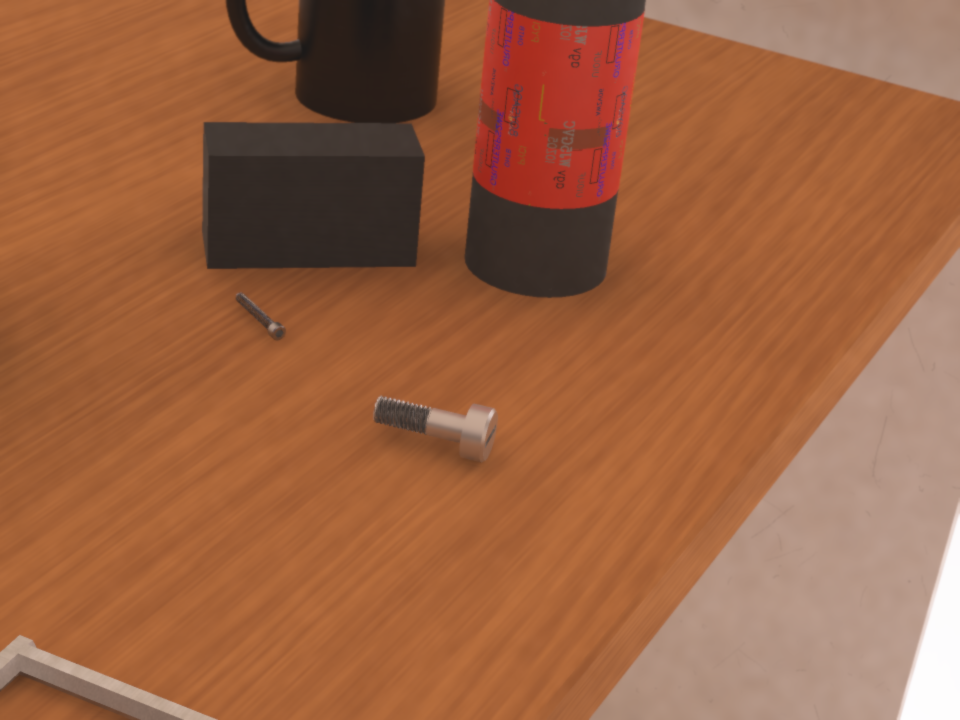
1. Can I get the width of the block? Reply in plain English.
That'd be about 5.8 cm.
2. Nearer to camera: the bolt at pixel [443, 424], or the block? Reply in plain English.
The bolt, I think.
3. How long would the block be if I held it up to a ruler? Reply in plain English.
That's around 8.7 cm.
